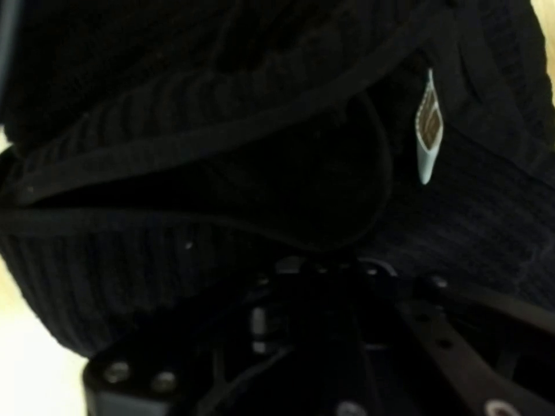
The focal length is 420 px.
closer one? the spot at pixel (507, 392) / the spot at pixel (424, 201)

spot at pixel (507, 392)

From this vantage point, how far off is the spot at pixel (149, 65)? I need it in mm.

136

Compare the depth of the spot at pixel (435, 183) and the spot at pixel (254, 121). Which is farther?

spot at pixel (435, 183)

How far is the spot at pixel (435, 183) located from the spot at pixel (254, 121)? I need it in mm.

81

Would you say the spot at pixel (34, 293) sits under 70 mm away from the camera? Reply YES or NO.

NO

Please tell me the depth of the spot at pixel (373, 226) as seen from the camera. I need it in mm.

154

